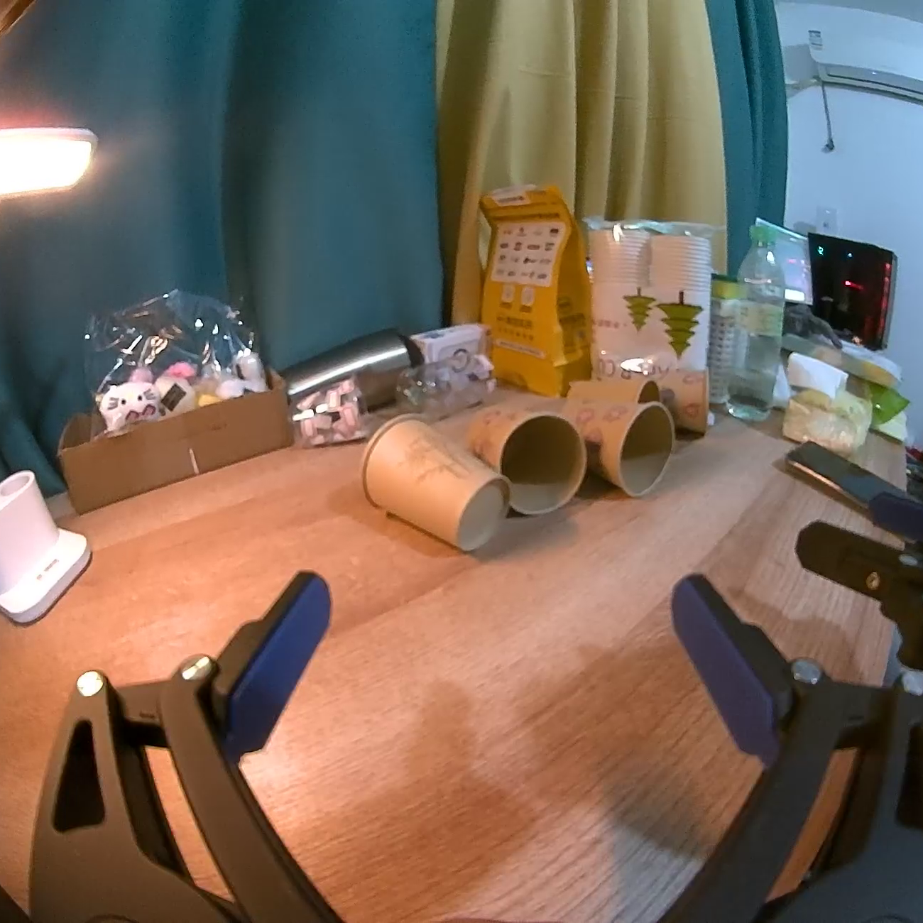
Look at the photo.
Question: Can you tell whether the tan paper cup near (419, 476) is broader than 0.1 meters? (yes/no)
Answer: No

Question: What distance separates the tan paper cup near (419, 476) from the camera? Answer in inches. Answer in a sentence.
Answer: The camera is separated from the tan paper cup near (419, 476) by 10.4 inches.

